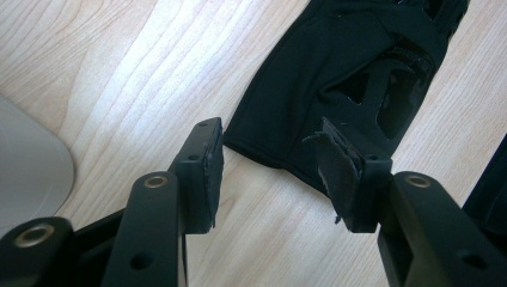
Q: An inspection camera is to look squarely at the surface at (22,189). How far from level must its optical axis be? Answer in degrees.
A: 7
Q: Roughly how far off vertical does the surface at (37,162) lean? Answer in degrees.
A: 6
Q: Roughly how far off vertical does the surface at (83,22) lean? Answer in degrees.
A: 90
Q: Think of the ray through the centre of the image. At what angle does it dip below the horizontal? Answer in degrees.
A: 80
